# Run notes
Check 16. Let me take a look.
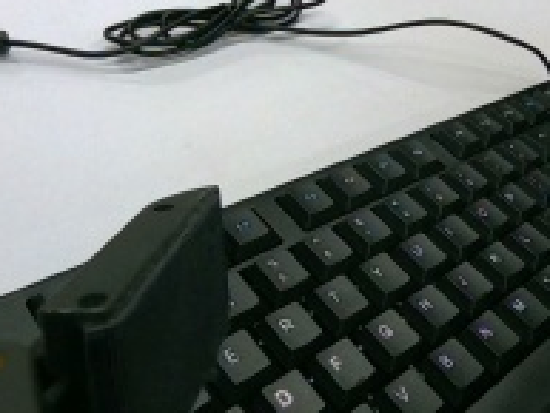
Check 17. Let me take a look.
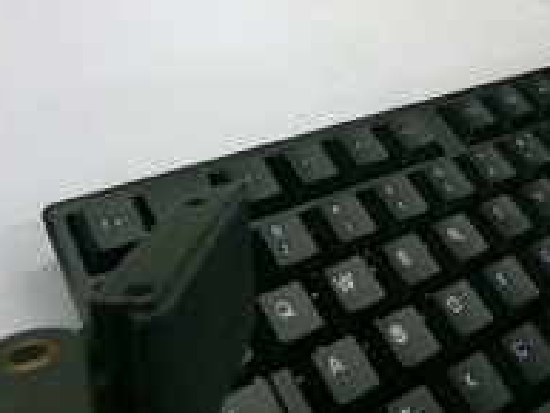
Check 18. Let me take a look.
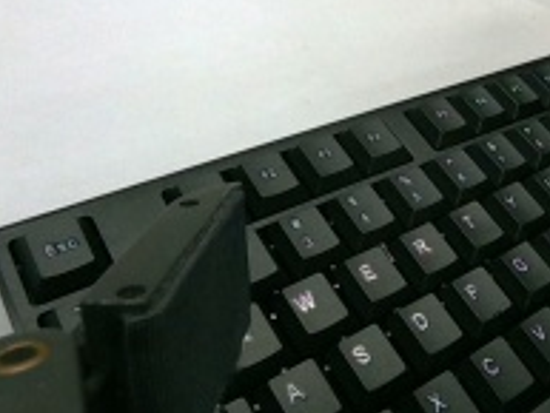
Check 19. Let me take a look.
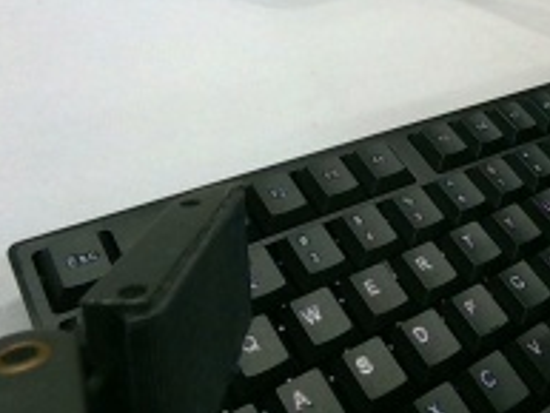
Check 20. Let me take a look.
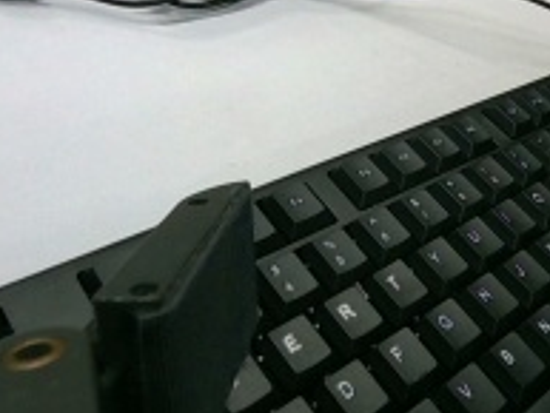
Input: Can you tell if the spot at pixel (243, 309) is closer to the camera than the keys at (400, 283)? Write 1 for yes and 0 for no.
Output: 1
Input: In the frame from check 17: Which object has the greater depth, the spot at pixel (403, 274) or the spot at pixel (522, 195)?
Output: The spot at pixel (522, 195).
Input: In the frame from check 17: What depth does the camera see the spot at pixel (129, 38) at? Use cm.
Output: 24.4 cm.
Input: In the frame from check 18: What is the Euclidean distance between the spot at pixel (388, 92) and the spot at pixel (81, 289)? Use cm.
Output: 13.9 cm.
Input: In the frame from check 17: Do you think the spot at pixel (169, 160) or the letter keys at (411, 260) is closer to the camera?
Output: The letter keys at (411, 260).
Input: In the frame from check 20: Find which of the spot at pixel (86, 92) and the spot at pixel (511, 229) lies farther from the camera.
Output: The spot at pixel (86, 92).
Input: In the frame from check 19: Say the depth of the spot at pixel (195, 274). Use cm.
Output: 8.1 cm.
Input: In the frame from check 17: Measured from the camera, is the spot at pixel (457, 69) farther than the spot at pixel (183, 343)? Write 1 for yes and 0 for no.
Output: 1
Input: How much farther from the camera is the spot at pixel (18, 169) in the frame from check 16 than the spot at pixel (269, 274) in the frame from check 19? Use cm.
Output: 8.6 cm.
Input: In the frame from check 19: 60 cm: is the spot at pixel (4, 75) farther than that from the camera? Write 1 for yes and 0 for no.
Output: 0
